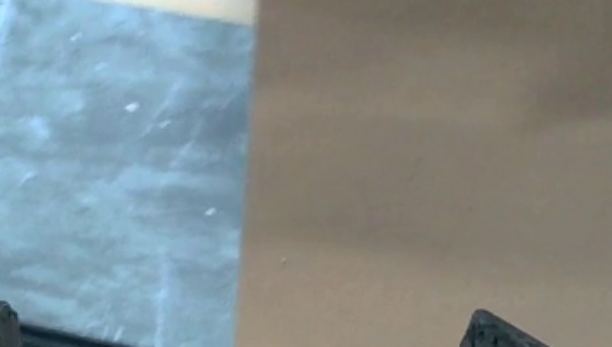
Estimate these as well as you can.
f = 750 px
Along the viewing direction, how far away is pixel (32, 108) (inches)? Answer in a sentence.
Pixel (32, 108) is at a depth of 9.2 inches.
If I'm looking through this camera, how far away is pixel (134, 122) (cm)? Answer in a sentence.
Pixel (134, 122) sits 23.1 centimetres from the camera.
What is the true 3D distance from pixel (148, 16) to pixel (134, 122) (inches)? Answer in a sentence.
Pixel (134, 122) lies at a distance from pixel (148, 16) of about 1.5 inches.
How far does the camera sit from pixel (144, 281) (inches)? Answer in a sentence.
Measured from the camera, pixel (144, 281) is 10.9 inches away.
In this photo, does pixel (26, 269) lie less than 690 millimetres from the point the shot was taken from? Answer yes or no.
Yes
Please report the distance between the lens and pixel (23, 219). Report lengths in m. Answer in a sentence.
Pixel (23, 219) has a depth from the camera of 0.265 metres.
